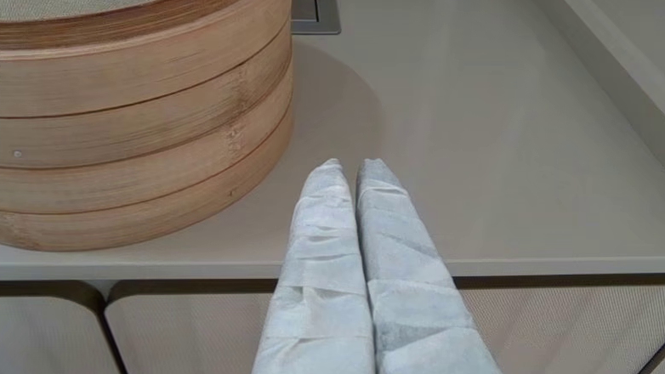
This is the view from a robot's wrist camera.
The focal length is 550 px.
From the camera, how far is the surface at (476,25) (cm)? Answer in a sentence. The distance between the lens and the surface at (476,25) is 51.9 cm.
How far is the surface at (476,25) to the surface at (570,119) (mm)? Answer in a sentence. A straight line from the surface at (476,25) to the surface at (570,119) would be 142 mm long.
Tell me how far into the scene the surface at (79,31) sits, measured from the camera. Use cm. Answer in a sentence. The surface at (79,31) appears at a camera distance of 23.7 cm.
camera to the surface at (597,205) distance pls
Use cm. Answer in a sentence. The camera sees the surface at (597,205) at a depth of 37.0 cm.
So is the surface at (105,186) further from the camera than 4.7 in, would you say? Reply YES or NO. YES
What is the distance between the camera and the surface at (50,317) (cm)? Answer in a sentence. The surface at (50,317) sits 33.0 cm from the camera.
